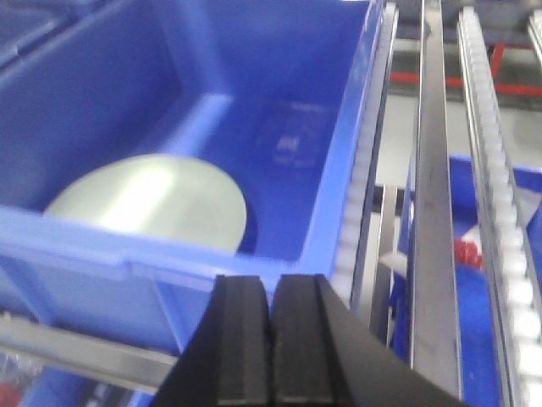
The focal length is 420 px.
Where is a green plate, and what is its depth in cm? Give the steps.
Location: (148, 204)
Opposite edges: (76, 180), (246, 212)
Apparent span = √((246 - 76)² + (212 - 180)²) = 173 px
Actual span ≈ 20.5 cm
Distance from the camera = focal length × actual span / apparent span = 420 × 20.5 / 173 = 49.8 cm
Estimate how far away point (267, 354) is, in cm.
8.1
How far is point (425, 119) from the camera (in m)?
0.603
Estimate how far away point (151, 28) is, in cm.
62.2
